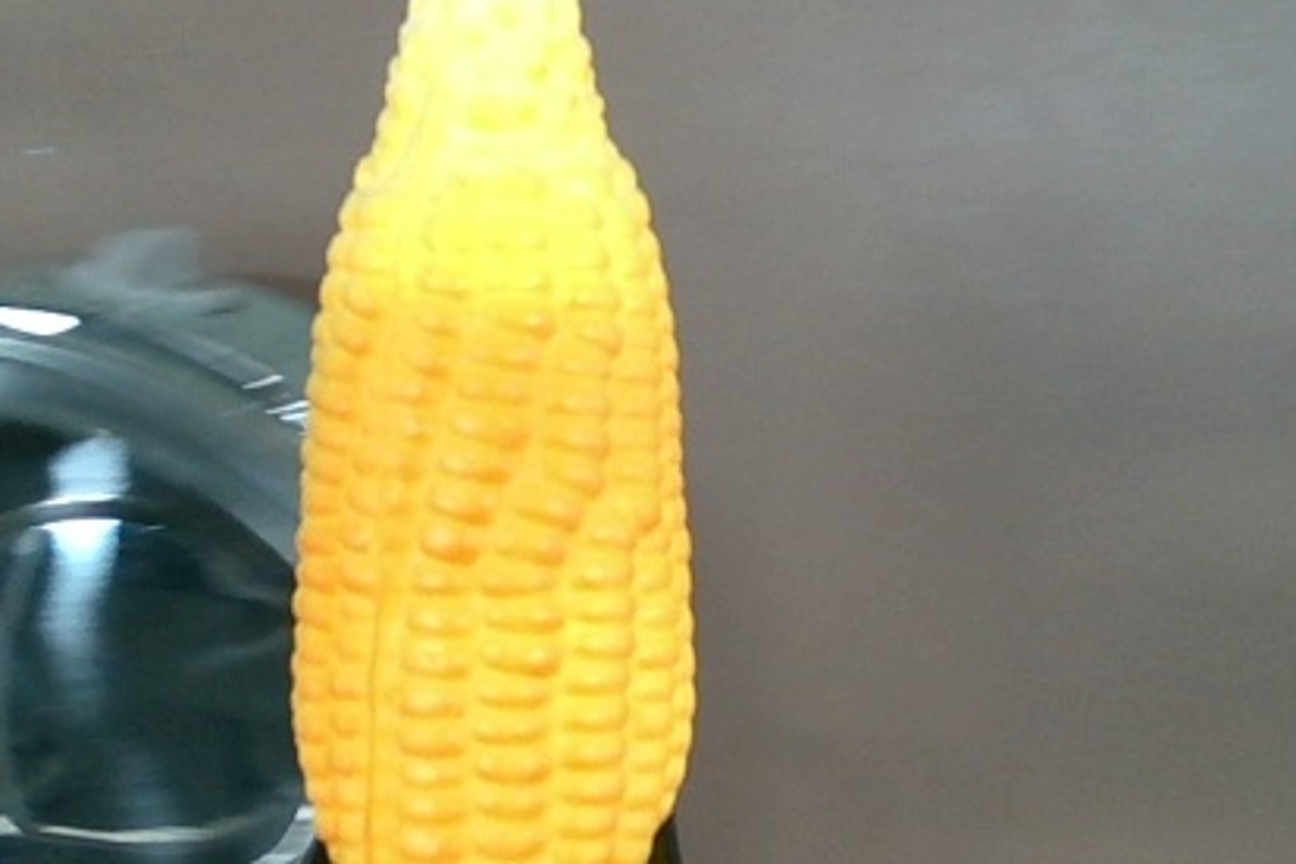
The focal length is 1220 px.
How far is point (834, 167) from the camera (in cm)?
35.5
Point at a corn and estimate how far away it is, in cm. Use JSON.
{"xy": [496, 543], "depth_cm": 13.0}
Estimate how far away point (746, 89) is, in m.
0.352
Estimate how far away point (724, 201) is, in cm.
35.7
